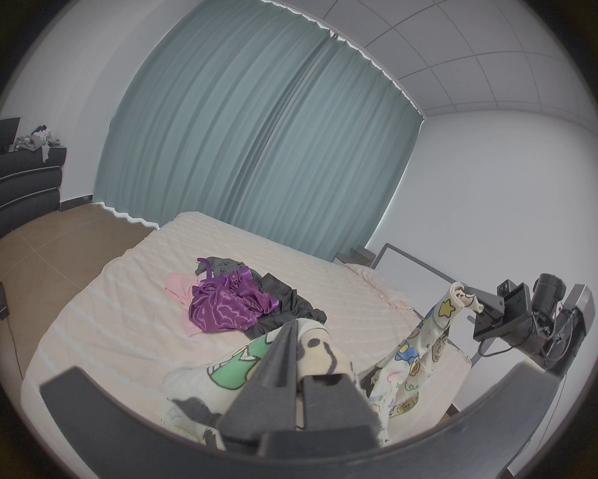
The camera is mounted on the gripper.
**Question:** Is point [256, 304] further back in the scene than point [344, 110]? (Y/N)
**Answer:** N

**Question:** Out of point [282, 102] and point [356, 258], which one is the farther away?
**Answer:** point [356, 258]

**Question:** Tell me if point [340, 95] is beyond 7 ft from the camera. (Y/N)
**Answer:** N

